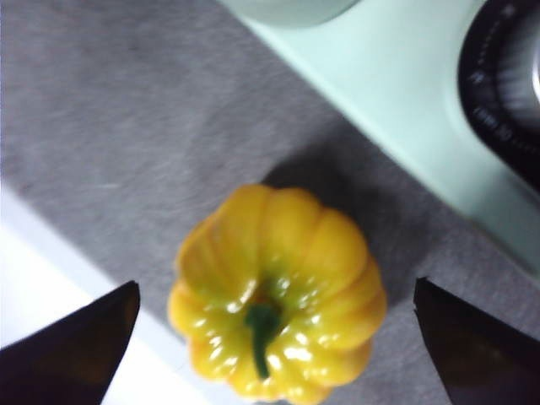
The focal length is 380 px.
[request] What is the depth separation between the pumpkin at 278,291 and the spot at 378,391, the farther of the two?
A. 59 mm
B. 120 mm
C. 170 mm
D. 84 mm
[reply] A.
[request] What depth would a depth sensor at the camera report for the spot at 150,333?
A. 81 mm
B. 205 mm
C. 325 mm
D. 129 mm
[reply] B.
[request] How far from the pumpkin at 278,291 is the spot at 378,391?
A. 45 mm
B. 99 mm
[reply] B.
[request] need distance the spot at 222,68 to the spot at 272,115
A. 29 mm
B. 61 mm
[reply] A.
